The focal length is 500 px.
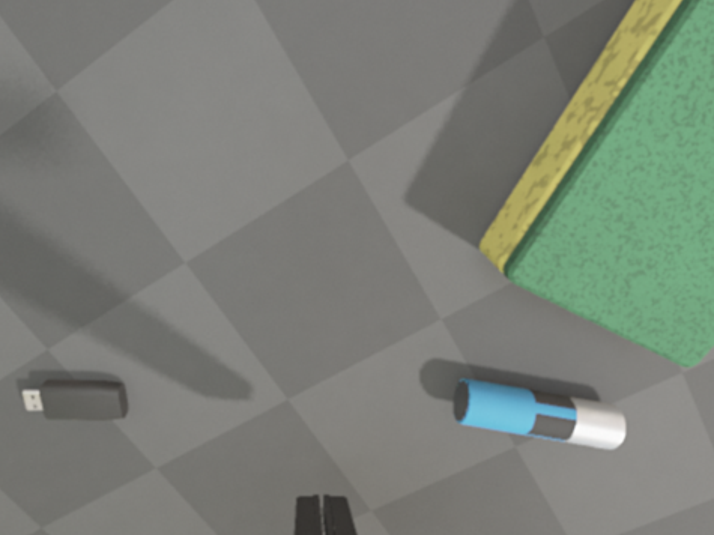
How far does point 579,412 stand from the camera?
0.161 m

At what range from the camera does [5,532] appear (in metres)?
0.178

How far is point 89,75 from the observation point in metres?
0.130

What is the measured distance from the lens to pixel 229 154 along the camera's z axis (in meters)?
0.139

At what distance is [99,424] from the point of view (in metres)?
0.165

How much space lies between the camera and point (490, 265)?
156 millimetres

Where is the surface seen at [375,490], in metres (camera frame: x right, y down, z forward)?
(0.006, 0.082, 0.181)

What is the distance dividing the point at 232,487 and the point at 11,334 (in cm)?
9.3

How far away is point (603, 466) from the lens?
0.602 feet

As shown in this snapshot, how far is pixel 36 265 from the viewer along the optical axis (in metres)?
0.145

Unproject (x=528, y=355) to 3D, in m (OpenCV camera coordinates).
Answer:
(0.054, 0.029, 0.167)
